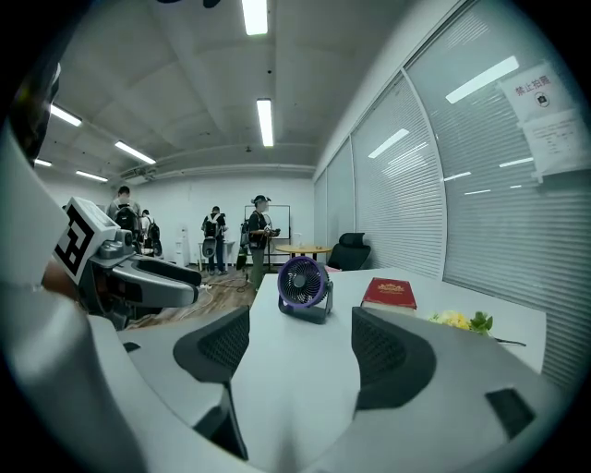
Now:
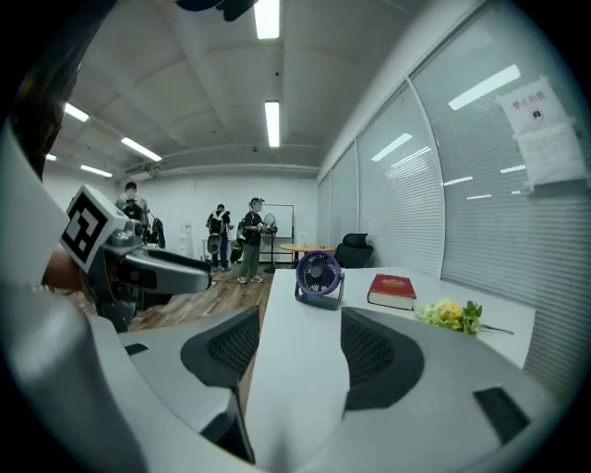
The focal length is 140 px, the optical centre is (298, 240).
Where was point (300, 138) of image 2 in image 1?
[295, 136]
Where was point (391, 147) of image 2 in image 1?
[386, 142]
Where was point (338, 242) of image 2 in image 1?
[334, 242]
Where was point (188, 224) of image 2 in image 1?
[185, 228]
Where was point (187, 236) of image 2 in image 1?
[184, 239]
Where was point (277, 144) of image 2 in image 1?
[271, 143]
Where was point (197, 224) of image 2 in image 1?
[193, 227]
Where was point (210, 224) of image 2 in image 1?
[205, 227]
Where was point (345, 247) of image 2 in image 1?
[342, 247]
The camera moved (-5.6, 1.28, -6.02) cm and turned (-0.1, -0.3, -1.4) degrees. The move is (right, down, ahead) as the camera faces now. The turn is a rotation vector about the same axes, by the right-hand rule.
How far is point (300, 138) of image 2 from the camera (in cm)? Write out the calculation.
In image 1: (295, 136)
Lens distortion: too large to triangulate
Estimated depth ≈ 332.1 cm
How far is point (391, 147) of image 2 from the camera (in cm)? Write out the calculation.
In image 1: (386, 142)
Lens distortion: too large to triangulate
Estimated depth ≈ 105.7 cm
